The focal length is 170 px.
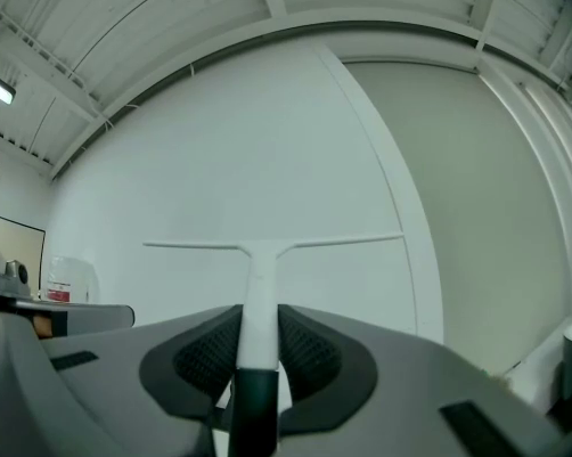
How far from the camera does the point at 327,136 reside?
22.84 inches

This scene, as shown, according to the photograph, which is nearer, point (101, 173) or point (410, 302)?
point (410, 302)

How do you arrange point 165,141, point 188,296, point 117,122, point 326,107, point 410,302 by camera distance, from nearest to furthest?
point 410,302, point 188,296, point 326,107, point 165,141, point 117,122

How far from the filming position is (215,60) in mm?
915

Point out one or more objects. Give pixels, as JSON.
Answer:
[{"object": "handle", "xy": [259, 278]}]

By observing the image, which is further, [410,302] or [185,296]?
[185,296]

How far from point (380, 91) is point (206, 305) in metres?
1.353

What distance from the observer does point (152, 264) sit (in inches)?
22.05

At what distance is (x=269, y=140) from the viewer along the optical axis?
2.011 feet

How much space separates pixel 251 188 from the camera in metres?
0.572

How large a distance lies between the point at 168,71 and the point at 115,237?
1.264 meters

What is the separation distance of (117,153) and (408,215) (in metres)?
1.719

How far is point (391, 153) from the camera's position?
52.8 centimetres

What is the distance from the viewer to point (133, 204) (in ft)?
2.167

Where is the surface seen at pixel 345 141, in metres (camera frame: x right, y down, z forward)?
(0.220, -0.302, 0.564)

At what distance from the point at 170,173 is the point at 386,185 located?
0.876 metres

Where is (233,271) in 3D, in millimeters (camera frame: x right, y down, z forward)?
(-162, 137, 511)

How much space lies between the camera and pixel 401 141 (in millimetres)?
687
